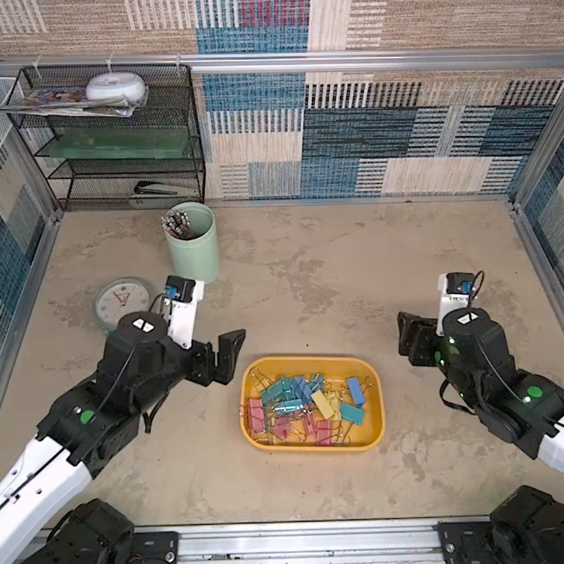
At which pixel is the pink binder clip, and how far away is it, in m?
(257, 412), 0.866 m
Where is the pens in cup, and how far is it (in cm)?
(177, 224), 95.5 cm
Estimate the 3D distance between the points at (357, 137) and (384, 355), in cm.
49.5
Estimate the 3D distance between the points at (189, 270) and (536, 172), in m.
0.86
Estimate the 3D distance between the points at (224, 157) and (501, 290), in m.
0.69
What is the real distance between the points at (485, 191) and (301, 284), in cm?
56.9
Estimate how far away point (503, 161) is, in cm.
118.8
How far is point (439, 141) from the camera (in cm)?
114.9
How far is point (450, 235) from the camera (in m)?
1.16
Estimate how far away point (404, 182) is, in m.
1.24
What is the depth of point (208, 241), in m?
0.97
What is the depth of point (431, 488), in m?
0.82
